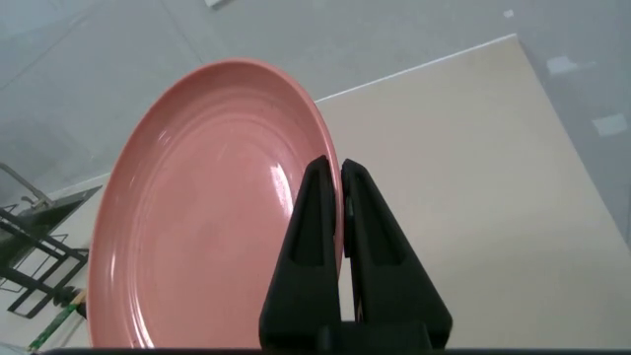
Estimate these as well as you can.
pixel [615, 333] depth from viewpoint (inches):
7.4
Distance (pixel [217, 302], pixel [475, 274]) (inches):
8.0
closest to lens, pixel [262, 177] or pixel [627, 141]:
pixel [262, 177]
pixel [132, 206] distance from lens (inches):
7.3
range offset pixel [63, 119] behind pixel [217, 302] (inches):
35.5
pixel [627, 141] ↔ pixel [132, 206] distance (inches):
32.5
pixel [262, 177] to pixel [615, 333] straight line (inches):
8.8
